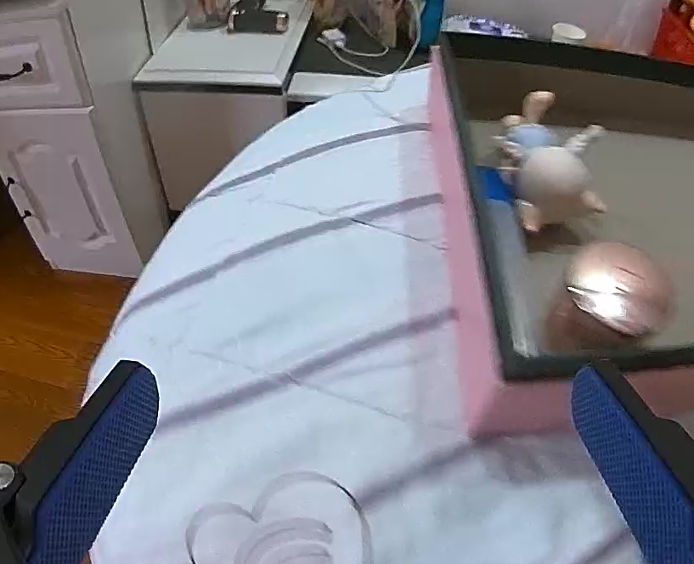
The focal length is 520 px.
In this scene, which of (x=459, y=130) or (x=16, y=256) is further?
(x=16, y=256)

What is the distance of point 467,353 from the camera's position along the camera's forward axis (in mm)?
214

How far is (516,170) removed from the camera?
25.9 cm

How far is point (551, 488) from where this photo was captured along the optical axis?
0.187 metres

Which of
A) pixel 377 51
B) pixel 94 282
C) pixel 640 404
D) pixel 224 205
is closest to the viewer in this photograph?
pixel 640 404

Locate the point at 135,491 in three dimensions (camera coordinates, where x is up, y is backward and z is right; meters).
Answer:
(-0.084, -0.181, -0.082)

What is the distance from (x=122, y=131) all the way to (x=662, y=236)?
0.908m

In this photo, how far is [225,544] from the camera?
0.562 feet

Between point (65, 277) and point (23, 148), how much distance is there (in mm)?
384

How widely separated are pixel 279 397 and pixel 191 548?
0.235 ft

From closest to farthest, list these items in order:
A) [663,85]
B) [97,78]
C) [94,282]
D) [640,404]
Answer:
[640,404], [663,85], [97,78], [94,282]

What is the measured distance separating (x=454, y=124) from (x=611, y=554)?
211 mm

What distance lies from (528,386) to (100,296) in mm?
1115

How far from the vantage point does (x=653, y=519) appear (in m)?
0.073

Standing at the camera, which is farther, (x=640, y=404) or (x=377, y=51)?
(x=377, y=51)

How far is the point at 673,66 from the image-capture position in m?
0.303

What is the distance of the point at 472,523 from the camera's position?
7.05 inches

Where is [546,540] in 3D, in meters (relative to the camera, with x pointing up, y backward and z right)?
(-0.101, -0.173, 0.074)

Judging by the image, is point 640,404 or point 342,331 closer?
point 640,404

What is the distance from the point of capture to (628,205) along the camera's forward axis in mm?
284

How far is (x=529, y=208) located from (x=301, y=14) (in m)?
0.961

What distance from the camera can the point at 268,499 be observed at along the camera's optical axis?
0.183 meters

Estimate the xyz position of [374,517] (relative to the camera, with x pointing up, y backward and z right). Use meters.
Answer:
(-0.088, -0.180, 0.009)
